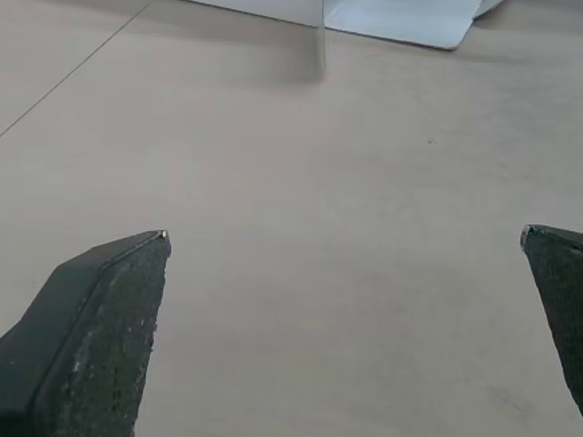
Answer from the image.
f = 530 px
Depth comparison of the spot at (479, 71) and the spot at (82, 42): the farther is the spot at (82, 42).
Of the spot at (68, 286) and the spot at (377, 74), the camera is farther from the spot at (377, 74).
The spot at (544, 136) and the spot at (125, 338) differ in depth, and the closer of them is the spot at (125, 338).
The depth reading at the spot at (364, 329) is seventeen centimetres.
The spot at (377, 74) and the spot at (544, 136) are ten centimetres apart.
